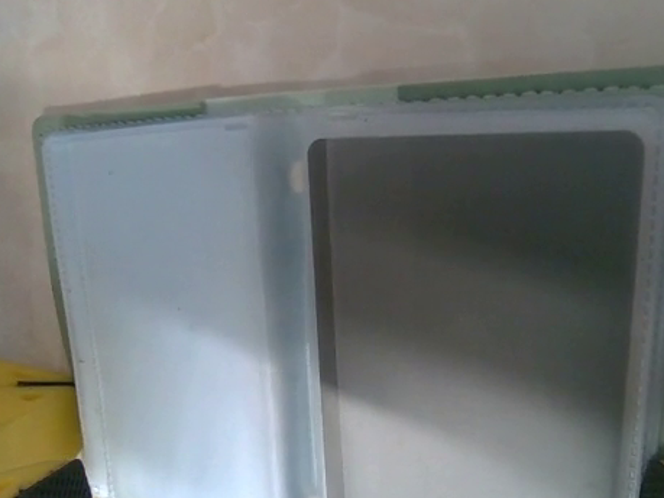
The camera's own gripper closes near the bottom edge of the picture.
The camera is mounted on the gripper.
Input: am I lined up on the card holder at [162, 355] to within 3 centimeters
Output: no
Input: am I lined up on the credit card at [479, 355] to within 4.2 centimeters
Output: yes
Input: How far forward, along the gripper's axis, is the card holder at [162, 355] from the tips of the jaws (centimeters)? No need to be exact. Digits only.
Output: 4
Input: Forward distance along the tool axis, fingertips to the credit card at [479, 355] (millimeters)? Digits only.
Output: 14
